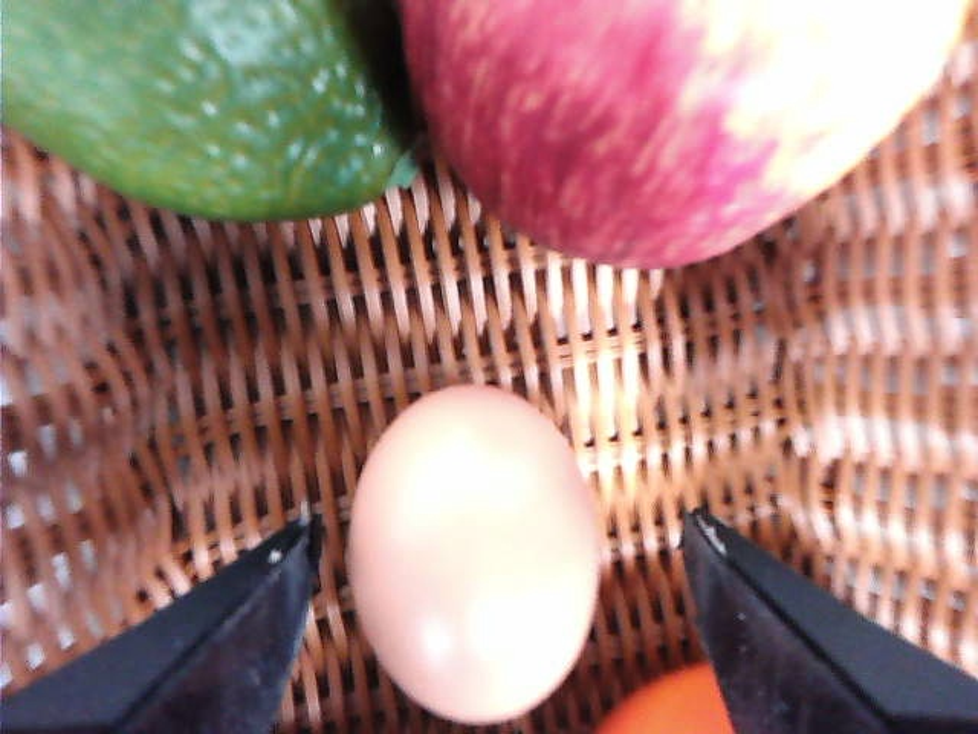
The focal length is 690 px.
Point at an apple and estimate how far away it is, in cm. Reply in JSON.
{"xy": [659, 106], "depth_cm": 7.2}
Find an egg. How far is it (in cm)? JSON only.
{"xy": [472, 551], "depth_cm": 10.7}
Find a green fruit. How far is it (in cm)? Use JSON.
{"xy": [184, 100], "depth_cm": 8.8}
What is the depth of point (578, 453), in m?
0.15
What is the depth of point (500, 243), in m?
0.14
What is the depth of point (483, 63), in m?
0.08
